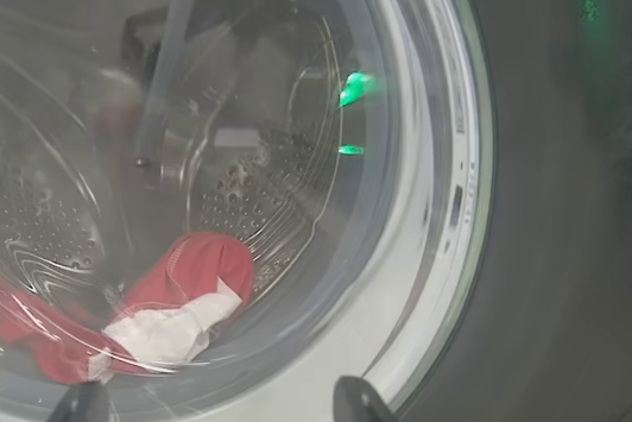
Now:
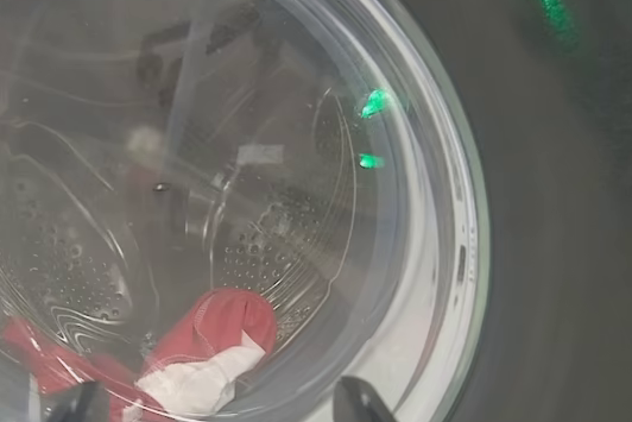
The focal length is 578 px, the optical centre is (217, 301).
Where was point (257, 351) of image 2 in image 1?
[233, 299]
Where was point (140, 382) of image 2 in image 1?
[108, 329]
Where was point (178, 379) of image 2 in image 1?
[148, 327]
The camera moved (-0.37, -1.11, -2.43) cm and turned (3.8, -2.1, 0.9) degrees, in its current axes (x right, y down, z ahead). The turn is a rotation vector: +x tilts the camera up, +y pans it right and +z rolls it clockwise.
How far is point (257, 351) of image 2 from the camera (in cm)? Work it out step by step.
Match in image 1: (233, 299)
Lens distortion: small
Without the rotation = (233, 299) rotated by (-3.8, 2.1, -0.9) degrees = (255, 337)
Disparity in y = 337 - 351 = -14 px
Pixels from centre = 337 - 301 = 36 px
Depth = (focal length * move down - pixels from centre * move ahead) / disparity = (578 * (-1.11) - 36 * (-2.43)) / (-14) = (-641.58 - (-87.48)) / (-14) = -554.1 / (-14) = 39.6 cm
